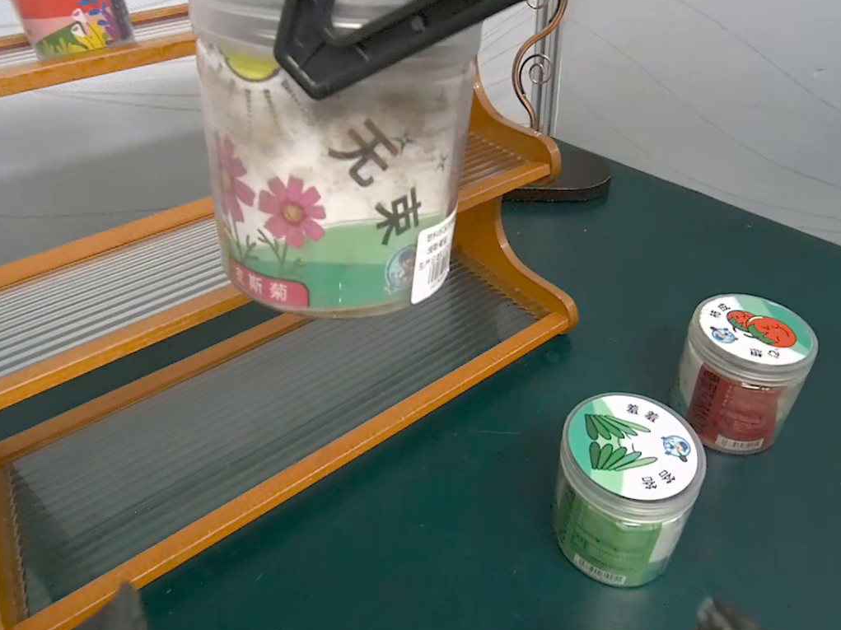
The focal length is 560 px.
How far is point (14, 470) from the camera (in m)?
0.443
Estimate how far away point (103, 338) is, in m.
0.329
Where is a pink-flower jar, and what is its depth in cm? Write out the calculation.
Pixel: (335, 178)
Opposite edges: (204, 126), (462, 158)
Apparent span = sqrt((462 - 204)^2 + (158 - 126)^2) = 260 px
Physical span ≈ 8.1 cm
Depth = focal length * physical span / apparent span = 560 * 8.1 / 260 = 17.4 cm
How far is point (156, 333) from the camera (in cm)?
33.2
